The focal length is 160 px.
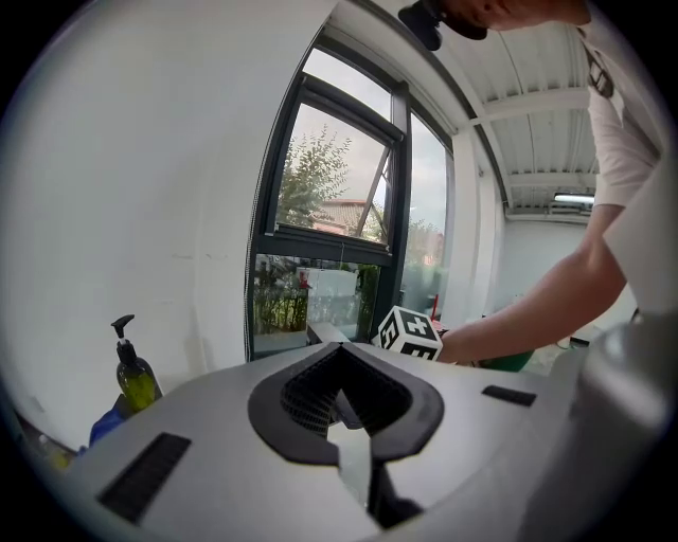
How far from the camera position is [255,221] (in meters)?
0.488

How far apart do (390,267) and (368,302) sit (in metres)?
0.282

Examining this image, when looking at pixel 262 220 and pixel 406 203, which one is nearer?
pixel 262 220

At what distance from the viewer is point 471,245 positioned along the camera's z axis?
1.162 m

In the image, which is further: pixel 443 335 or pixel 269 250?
pixel 269 250

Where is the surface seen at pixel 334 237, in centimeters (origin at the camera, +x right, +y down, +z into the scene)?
(-2.5, -13.0, 70.1)

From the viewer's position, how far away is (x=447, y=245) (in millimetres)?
1610

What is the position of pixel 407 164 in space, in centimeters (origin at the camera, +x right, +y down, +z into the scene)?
(41.8, -63.6, 85.1)

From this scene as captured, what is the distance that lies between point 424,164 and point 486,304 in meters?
2.091

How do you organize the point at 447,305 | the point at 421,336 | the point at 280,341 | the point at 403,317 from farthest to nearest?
the point at 447,305
the point at 280,341
the point at 403,317
the point at 421,336

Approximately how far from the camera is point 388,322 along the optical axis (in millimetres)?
231

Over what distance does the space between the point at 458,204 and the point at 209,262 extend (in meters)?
1.785

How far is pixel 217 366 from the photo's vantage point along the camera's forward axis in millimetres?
279

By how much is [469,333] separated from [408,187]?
92.0cm

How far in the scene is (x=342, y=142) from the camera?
755 millimetres

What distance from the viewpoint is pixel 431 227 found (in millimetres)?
1415

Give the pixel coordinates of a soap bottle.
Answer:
[134, 374]

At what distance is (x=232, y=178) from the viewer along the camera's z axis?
264 millimetres
